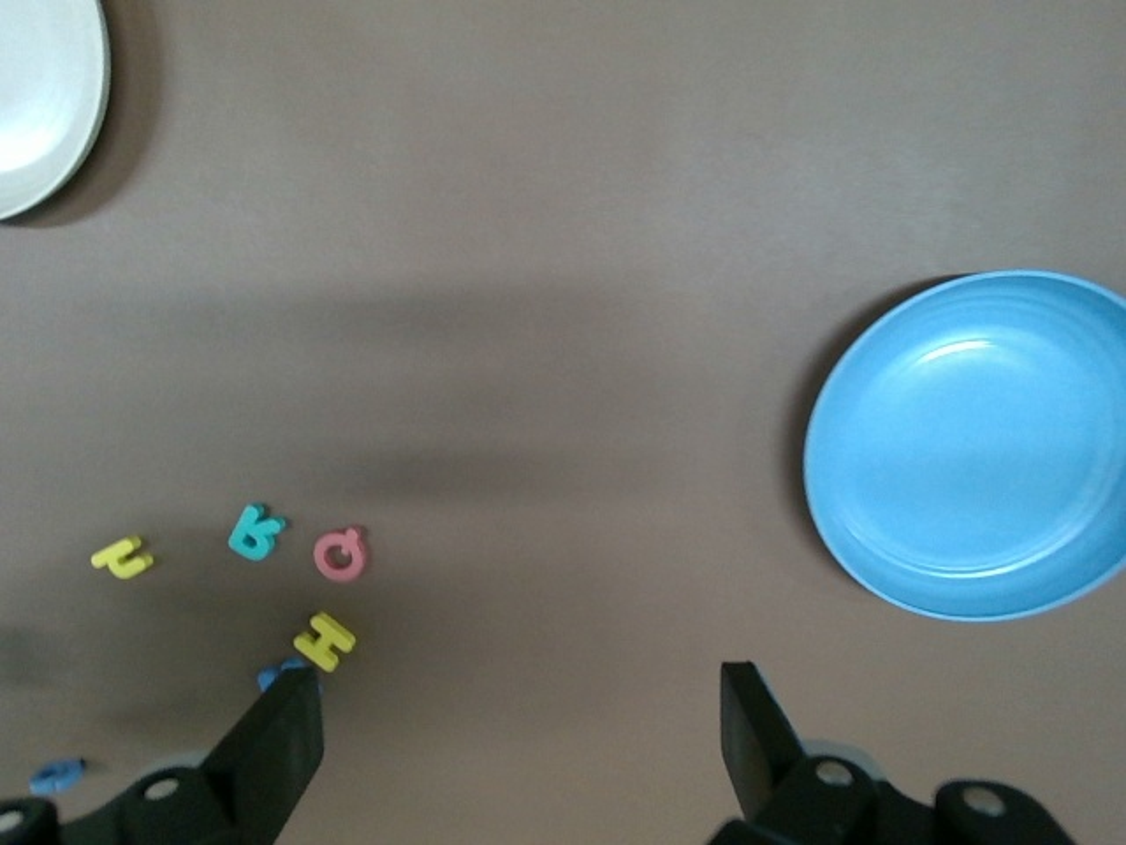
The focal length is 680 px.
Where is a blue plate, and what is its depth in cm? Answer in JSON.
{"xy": [968, 435], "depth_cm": 38.5}
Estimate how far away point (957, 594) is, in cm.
39.6
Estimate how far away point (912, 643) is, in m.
0.42
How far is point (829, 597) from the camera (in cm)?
41.8
